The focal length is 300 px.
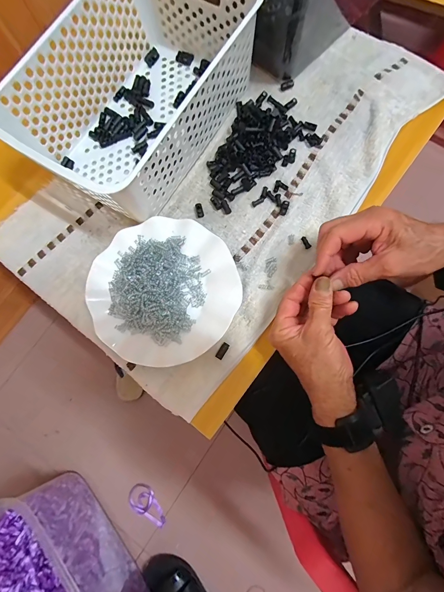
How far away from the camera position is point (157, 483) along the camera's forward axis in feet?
2.56

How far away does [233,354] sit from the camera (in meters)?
0.36

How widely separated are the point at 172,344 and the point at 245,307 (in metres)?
0.10

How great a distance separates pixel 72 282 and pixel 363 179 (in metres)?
0.41

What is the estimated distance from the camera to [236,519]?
75.9cm

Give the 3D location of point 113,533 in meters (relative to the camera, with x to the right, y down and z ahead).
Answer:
(-0.270, 0.591, 0.736)

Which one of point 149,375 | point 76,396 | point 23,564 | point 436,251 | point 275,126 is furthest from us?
point 76,396

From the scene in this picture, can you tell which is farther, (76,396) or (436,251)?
(76,396)

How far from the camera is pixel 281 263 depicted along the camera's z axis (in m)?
0.38

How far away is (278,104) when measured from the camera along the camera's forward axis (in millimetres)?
426

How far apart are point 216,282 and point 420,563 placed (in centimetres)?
34.3

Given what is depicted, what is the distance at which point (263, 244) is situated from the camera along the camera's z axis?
1.275 feet

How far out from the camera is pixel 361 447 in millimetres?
290

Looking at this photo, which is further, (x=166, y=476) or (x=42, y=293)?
(x=166, y=476)

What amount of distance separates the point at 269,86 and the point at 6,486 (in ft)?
3.61

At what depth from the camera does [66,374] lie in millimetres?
839

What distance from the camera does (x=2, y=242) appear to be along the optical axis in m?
0.41

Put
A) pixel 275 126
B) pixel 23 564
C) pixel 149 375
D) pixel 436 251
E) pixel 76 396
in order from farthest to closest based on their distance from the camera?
pixel 76 396, pixel 23 564, pixel 275 126, pixel 149 375, pixel 436 251

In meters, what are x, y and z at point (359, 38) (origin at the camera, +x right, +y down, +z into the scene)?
(0.209, -0.392, 0.449)

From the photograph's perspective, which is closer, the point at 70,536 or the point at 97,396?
the point at 70,536

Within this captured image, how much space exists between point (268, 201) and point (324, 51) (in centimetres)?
25.8

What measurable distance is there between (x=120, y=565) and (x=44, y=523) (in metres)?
0.20

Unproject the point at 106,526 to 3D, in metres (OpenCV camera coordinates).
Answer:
(-0.288, 0.573, 0.735)
